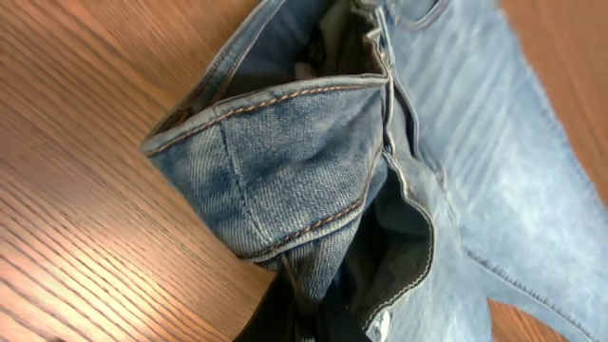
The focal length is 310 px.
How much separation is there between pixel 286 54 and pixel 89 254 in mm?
224

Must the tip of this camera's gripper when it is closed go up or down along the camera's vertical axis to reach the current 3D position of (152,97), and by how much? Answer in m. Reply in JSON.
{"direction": "up", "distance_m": 0.092}

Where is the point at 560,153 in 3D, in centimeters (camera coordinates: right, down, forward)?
(33.6, -2.4, 40.2)

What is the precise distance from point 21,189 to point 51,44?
10.5 centimetres

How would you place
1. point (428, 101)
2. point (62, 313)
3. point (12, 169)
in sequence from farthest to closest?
point (428, 101)
point (62, 313)
point (12, 169)

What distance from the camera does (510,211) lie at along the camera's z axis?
383 mm

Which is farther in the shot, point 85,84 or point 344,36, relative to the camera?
point 344,36

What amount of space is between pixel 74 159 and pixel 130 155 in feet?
0.123

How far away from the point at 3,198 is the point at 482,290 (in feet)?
1.587

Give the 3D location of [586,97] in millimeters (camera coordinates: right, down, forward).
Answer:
(373, -99, 406)

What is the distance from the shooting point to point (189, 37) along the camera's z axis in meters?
0.242

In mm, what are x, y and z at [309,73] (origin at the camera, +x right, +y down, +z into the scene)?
(3, -85, 266)

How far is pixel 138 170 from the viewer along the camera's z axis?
242 millimetres

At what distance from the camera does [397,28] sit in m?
0.298

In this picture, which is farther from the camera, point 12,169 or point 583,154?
point 583,154

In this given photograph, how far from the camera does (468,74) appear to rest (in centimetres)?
33.8

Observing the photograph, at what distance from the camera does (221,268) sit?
275 mm

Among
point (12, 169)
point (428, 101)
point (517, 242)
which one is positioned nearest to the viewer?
point (12, 169)

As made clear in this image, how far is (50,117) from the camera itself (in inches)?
8.61

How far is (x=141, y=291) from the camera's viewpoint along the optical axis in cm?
25.4

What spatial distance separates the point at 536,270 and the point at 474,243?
0.126 m

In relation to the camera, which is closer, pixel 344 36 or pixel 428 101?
pixel 344 36

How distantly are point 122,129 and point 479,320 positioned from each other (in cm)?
44.4

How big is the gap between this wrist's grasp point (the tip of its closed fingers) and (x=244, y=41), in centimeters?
20.5

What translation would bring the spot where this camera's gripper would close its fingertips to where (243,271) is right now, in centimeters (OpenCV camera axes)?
(-5.6, 5.7, 18.6)

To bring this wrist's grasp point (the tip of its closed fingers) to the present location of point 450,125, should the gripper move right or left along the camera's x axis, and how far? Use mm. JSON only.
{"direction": "right", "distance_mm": 160}

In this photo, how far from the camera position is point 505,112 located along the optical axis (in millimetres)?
363
